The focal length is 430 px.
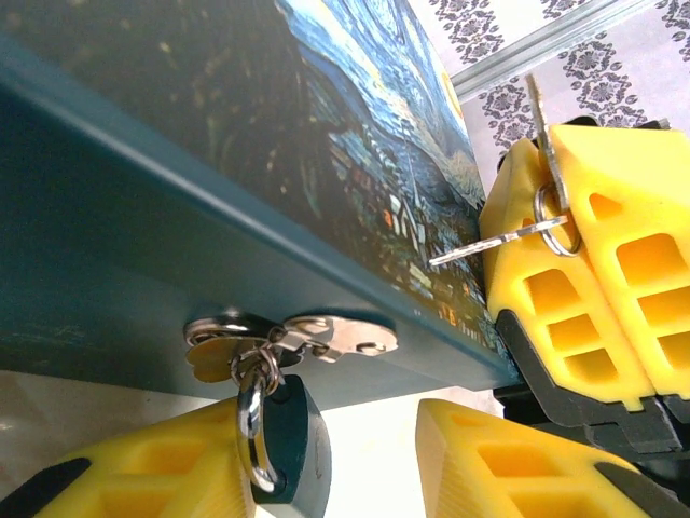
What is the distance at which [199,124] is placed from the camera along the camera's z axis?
40 mm

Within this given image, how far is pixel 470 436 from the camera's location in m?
0.073

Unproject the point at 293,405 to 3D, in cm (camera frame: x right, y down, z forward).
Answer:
(-0.9, 2.9, 8.6)

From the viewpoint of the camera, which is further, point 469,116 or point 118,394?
point 469,116

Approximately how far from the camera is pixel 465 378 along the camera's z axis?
100mm

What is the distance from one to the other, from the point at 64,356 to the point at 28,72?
0.062 m

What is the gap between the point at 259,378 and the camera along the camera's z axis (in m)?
0.069

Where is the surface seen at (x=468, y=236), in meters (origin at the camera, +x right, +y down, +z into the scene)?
(0.033, -0.007, 0.108)

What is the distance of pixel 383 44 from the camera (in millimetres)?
100

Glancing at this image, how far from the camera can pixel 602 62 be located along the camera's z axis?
646 millimetres

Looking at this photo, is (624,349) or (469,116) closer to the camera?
(624,349)

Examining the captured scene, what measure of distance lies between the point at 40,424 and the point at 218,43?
0.079 meters

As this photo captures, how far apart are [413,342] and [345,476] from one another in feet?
0.345

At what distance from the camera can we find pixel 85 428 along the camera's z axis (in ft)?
0.288

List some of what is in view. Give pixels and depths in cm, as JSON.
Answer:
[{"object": "metal hasp", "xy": [323, 335], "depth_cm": 6.4}, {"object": "key", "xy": [491, 242], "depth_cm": 9.0}, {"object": "padlock", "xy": [293, 445], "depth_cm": 8.0}]

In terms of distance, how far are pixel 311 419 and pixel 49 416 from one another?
0.052 meters

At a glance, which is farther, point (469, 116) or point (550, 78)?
point (469, 116)

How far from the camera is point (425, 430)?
0.086 meters
